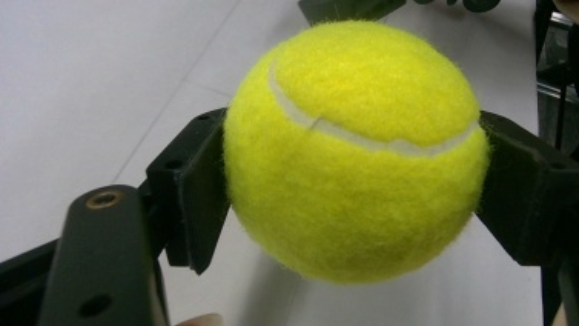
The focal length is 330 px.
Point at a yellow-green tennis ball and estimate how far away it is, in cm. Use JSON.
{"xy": [355, 148], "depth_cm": 6.9}
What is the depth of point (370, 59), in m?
0.075
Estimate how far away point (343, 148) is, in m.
0.069
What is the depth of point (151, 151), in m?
0.157
